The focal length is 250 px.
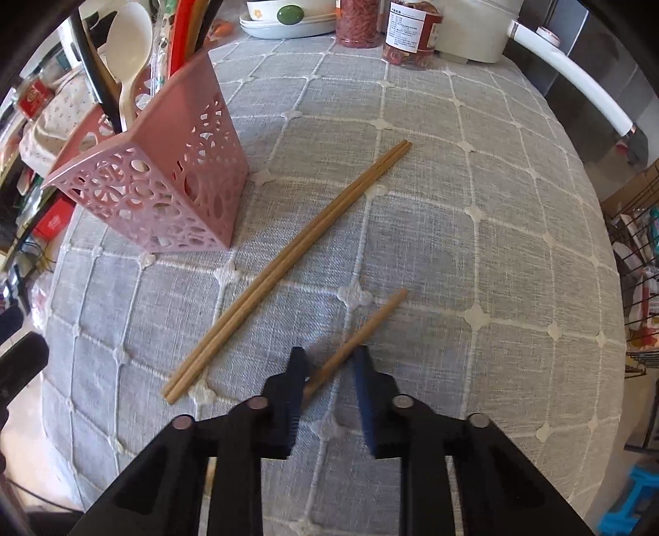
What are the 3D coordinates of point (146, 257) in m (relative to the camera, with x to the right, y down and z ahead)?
(-0.129, -0.023, 0.142)

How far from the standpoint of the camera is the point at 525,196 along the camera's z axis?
14.8 centimetres

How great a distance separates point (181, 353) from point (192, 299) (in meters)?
0.032

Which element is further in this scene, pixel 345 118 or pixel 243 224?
pixel 345 118

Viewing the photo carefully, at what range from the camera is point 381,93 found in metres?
0.176

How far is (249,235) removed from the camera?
14.3 centimetres

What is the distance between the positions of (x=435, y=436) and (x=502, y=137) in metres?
0.247

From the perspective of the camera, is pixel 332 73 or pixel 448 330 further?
pixel 332 73

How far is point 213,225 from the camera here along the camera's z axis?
11.8 centimetres

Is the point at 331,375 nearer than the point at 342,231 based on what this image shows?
Yes

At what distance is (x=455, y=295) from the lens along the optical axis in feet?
0.429

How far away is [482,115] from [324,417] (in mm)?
285

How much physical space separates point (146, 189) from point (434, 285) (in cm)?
14.7

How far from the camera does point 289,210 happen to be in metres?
0.147

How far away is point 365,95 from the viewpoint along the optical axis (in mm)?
175

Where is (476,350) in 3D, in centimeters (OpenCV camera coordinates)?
(8.1, 3.4, 12.2)

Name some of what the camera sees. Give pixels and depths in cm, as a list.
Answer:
- single light wooden chopstick (363, 330): 12.7 cm

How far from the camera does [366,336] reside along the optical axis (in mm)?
126
